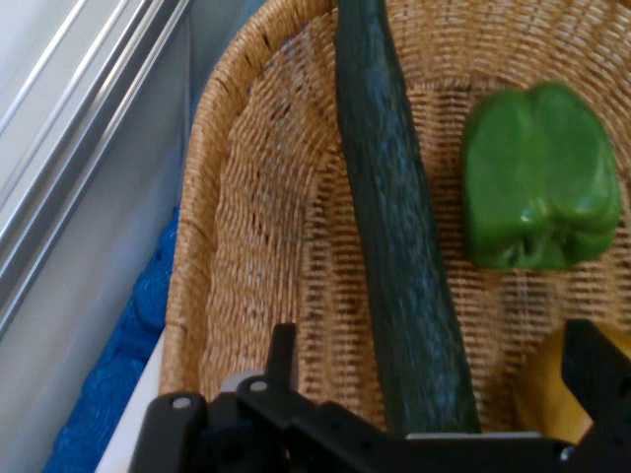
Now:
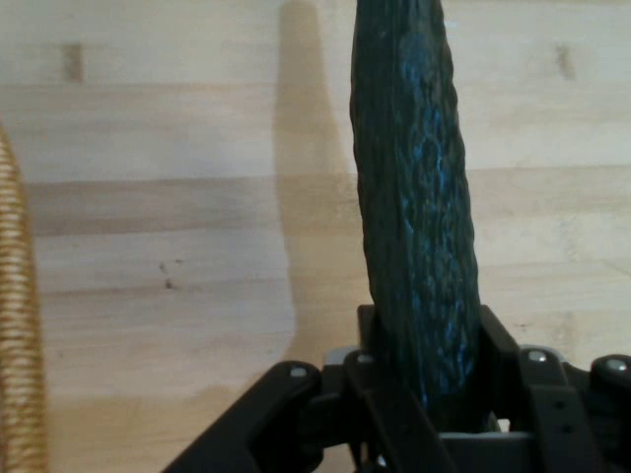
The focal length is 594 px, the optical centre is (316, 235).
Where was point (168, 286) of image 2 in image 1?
out of view
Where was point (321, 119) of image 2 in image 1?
out of view
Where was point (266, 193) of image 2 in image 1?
out of view
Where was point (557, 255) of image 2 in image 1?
out of view
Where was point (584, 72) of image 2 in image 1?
out of view
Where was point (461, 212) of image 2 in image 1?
moved
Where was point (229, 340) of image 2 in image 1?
out of view
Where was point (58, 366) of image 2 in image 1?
out of view
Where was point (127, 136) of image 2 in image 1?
out of view
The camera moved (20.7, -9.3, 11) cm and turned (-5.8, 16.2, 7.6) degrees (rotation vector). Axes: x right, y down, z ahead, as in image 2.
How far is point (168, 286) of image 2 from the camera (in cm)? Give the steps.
In image 1: out of view, so can't triangulate
Depth by eye ≈ 25.2 cm
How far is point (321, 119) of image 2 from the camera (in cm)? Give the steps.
In image 1: out of view, so can't triangulate
Depth by eye ≈ 28.6 cm
